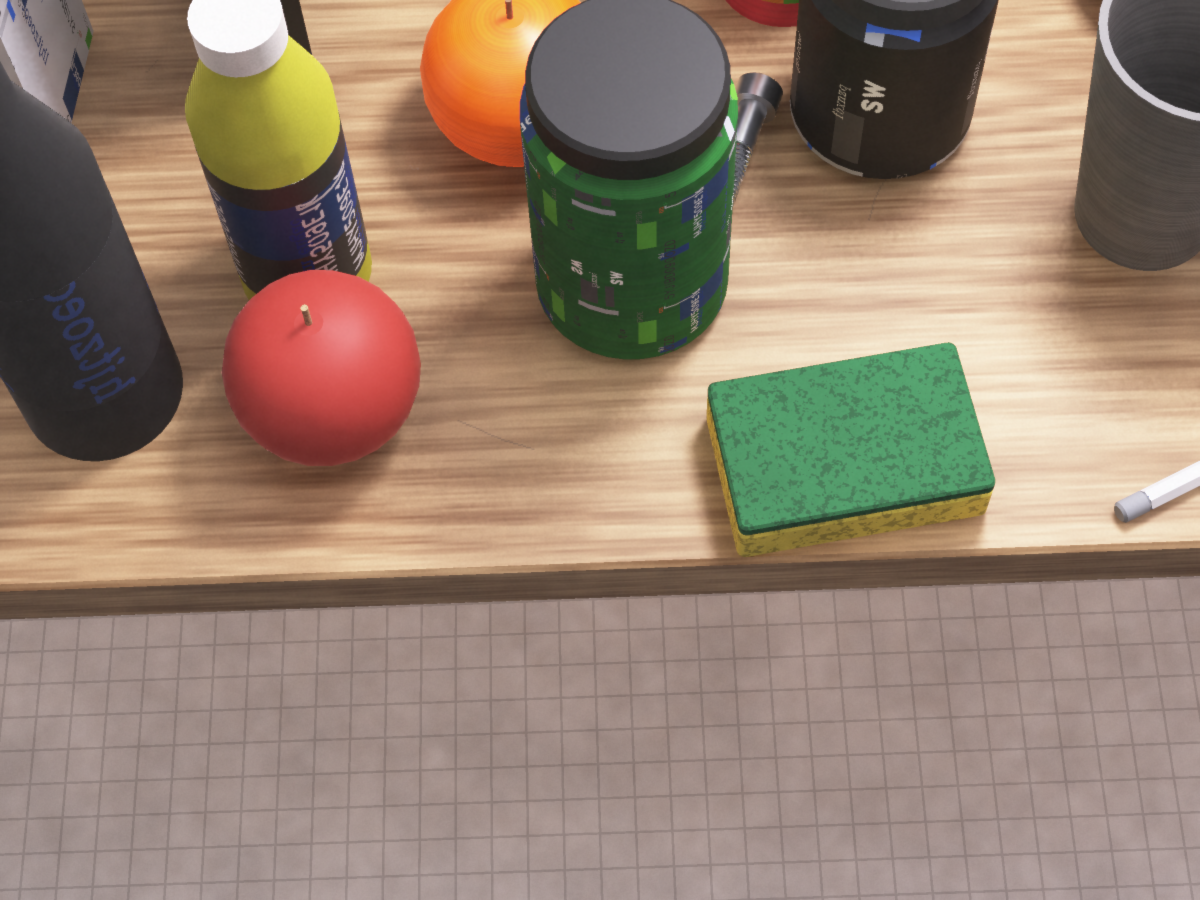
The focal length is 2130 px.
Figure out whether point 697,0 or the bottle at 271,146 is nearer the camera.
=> bottle at 271,146
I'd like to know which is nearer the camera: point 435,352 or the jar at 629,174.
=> jar at 629,174
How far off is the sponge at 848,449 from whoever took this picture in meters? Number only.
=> 0.749
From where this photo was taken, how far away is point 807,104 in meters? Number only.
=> 0.809
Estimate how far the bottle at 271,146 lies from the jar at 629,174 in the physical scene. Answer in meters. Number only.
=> 0.121
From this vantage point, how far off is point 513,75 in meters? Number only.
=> 0.781
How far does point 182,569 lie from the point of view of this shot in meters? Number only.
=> 0.762
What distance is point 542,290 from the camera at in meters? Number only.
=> 0.785
